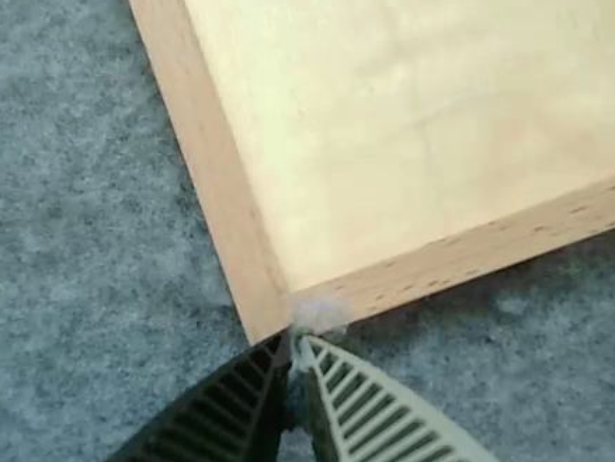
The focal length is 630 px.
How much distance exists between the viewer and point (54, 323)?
13.8cm

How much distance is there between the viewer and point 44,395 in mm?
137

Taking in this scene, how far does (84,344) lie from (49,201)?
0.032 metres

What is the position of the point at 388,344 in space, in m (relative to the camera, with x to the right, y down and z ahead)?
(0.017, 0.023, 0.129)

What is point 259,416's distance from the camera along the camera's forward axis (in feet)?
0.328

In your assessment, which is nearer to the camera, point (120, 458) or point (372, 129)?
point (120, 458)

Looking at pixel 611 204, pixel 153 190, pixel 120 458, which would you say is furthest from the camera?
pixel 153 190

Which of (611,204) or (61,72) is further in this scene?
(61,72)

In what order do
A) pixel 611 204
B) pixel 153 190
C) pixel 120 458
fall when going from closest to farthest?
pixel 120 458 < pixel 611 204 < pixel 153 190

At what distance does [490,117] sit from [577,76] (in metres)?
0.019

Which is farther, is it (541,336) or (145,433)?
(541,336)

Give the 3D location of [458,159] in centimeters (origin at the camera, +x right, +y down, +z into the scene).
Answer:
(3.1, -1.5, 12.9)

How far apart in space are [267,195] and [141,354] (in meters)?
0.043

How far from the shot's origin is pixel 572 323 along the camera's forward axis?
12.6 centimetres

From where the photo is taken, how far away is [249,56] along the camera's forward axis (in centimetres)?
13.6

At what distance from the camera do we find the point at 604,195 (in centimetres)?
11.9

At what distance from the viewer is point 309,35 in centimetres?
13.6

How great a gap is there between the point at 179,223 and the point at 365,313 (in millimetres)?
45

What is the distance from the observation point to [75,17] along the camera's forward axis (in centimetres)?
14.5

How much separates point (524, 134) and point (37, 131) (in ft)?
0.343

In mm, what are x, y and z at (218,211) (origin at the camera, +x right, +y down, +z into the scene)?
(-18, -4, 130)

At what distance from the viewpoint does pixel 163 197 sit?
13.8 centimetres

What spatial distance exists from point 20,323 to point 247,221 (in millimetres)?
55
